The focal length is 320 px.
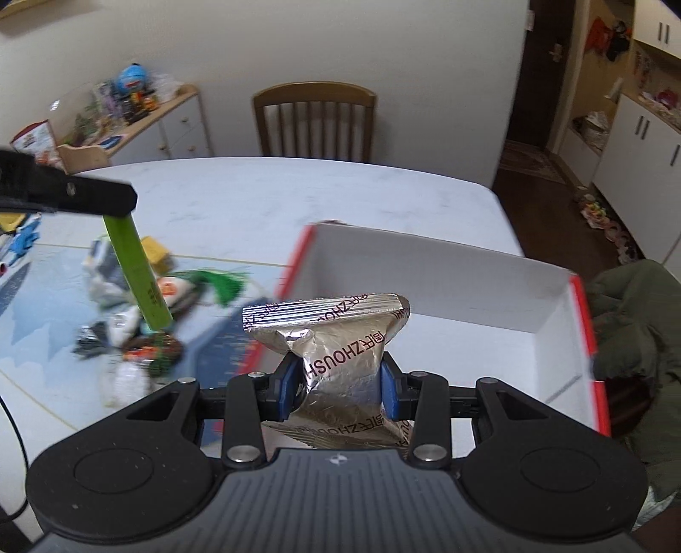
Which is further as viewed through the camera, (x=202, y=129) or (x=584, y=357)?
(x=202, y=129)

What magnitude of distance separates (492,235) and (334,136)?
848 mm

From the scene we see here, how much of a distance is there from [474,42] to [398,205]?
889mm

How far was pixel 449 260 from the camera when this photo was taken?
0.293 meters

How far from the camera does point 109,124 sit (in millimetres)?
849

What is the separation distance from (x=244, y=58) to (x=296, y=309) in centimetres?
126.2

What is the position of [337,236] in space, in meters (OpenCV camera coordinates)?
(0.000, -0.045, 0.304)

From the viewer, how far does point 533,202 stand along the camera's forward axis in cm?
182.4

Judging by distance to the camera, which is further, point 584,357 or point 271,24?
point 271,24

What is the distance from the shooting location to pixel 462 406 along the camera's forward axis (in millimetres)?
85

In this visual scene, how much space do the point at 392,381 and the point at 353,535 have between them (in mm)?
68

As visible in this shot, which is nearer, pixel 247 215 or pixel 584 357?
pixel 584 357

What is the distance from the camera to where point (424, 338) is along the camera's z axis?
337 mm

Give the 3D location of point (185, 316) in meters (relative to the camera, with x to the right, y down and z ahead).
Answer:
(-0.188, 0.040, 0.360)

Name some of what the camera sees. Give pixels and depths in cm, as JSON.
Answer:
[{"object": "white table", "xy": [297, 200], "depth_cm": 51.2}, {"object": "wooden chair", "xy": [314, 119], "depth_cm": 108.5}]

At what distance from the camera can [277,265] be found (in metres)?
0.414

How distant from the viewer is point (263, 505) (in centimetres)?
4.2

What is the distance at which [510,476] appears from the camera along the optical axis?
4.5 cm
